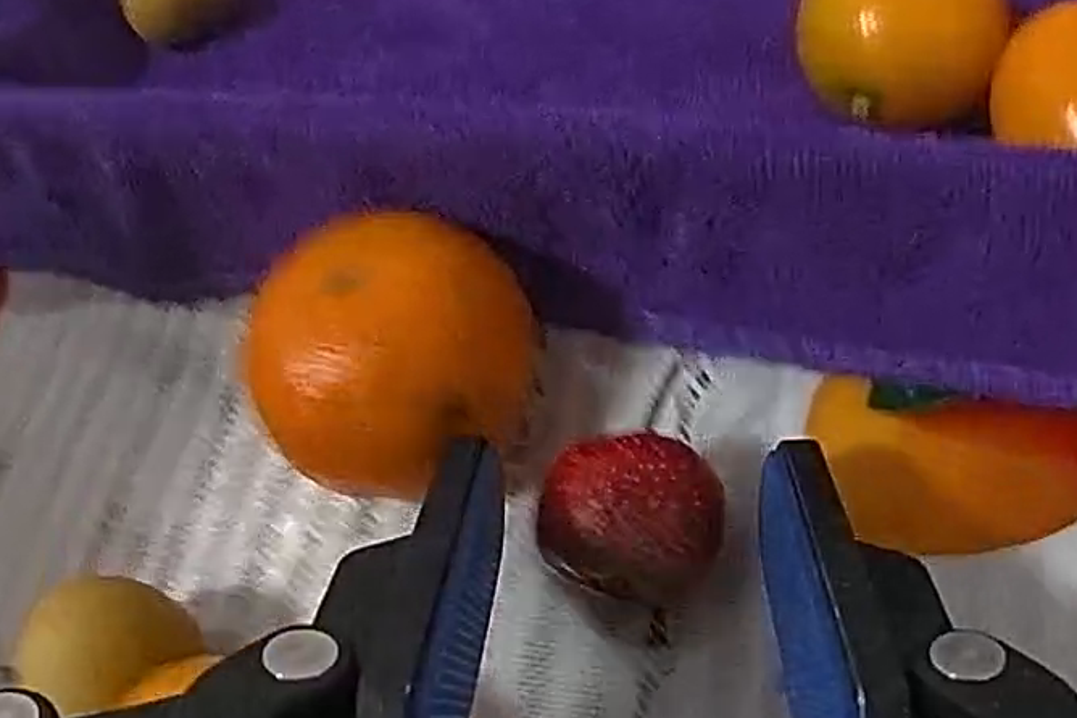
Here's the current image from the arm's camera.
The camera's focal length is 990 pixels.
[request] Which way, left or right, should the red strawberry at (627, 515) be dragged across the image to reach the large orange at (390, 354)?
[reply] left
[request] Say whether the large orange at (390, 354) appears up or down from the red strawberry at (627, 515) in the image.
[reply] up
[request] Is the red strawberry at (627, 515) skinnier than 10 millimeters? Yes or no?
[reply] no
